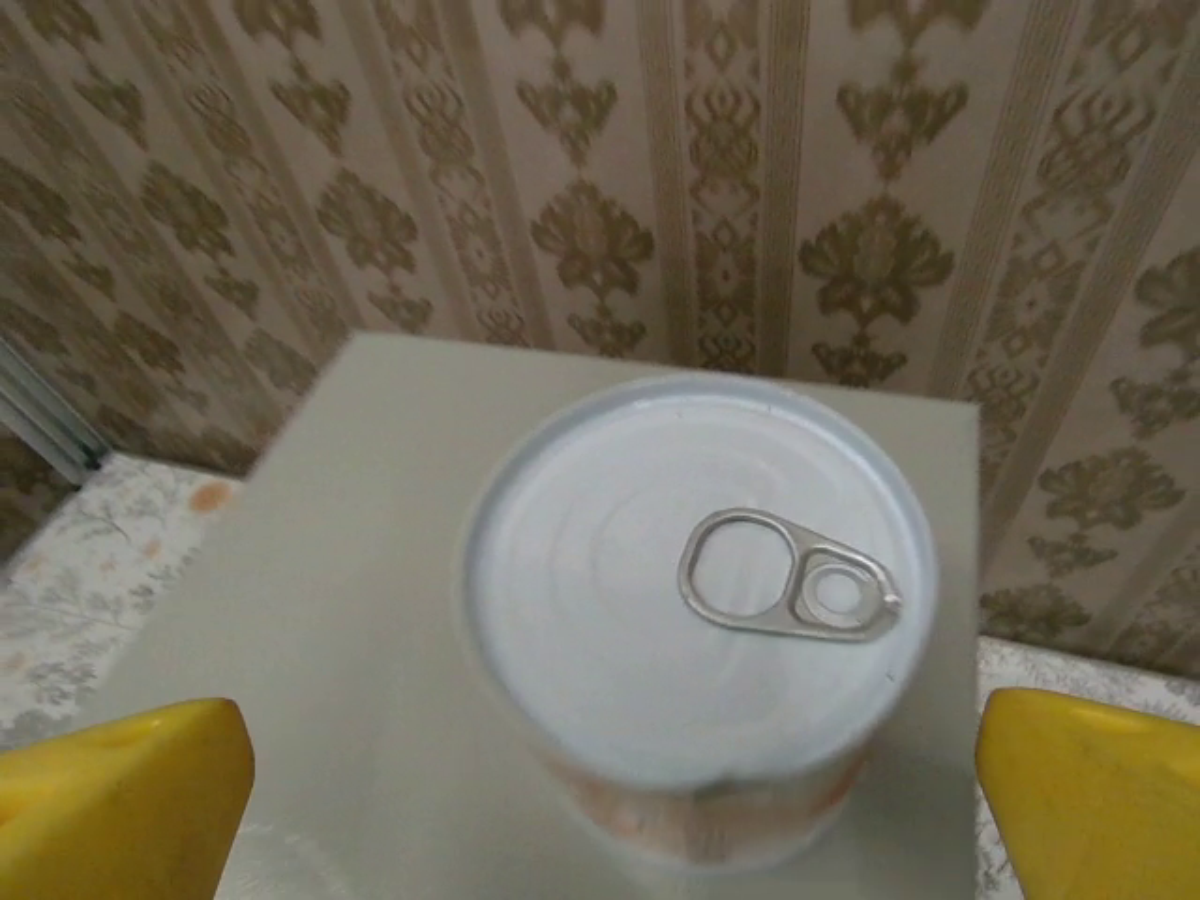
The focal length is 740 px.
> In which direction, left or right, would the duller grey pull-tab need to slide to be horizontally centred in this wrist-camera image?
left
> How far should the can near (702, 694) move left/right, up/down and forward/back, in the camera's frame, to reach where the duller grey pull-tab near (801, 614) is? (in centimetres)
right 1.6, up 1.0, forward 0.5
